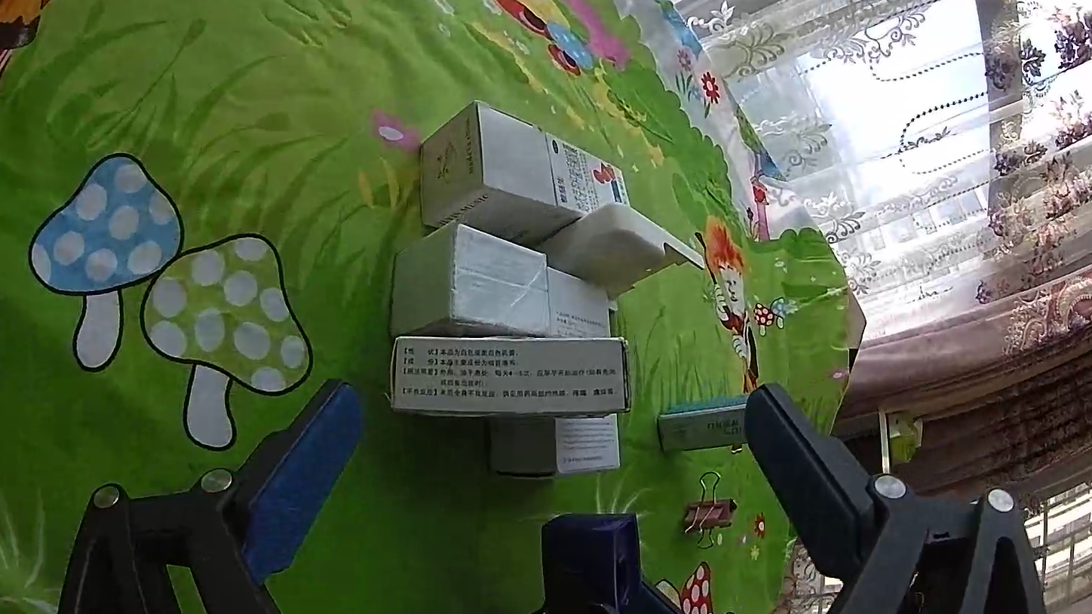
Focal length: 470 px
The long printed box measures twenty-four millimetres across.
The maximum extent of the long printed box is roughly seventy-three millimetres.
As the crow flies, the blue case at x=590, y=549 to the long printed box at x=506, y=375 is sixty-five millimetres.
